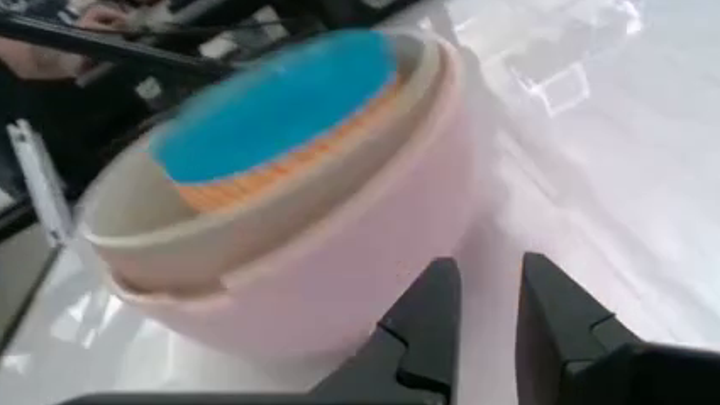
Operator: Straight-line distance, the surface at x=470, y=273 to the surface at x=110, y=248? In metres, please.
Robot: 0.160 metres.
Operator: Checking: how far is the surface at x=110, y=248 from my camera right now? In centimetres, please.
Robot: 21.1 centimetres.
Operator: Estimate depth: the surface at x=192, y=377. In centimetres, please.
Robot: 31.7 centimetres.
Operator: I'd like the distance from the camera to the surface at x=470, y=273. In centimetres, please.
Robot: 27.0 centimetres.
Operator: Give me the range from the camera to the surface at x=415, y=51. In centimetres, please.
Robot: 24.3 centimetres.
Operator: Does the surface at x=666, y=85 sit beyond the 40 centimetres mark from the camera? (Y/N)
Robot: N.
